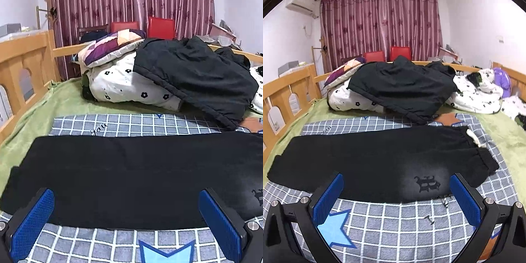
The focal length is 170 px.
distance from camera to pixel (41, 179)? 16.1 inches.
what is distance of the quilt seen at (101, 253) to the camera 10.6 inches.
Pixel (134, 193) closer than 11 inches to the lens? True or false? False.
